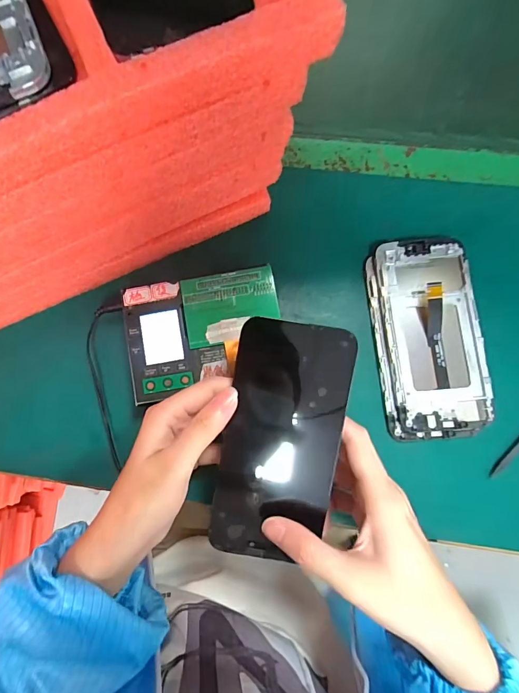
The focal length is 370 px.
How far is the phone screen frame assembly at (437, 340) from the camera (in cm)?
31.0
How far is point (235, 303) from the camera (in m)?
0.29
